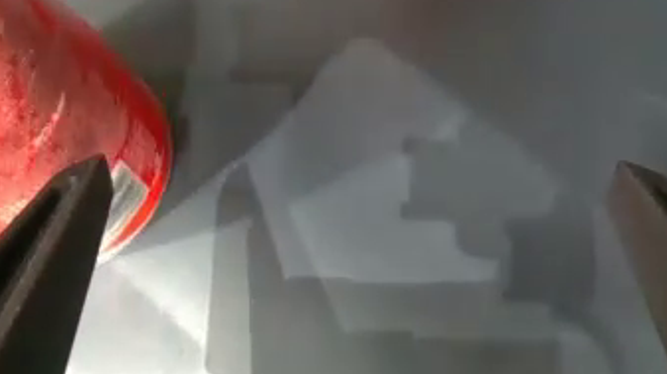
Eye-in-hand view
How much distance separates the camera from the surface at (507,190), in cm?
21.2

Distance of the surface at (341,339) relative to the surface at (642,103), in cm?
12.8

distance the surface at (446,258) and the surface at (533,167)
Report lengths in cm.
4.2

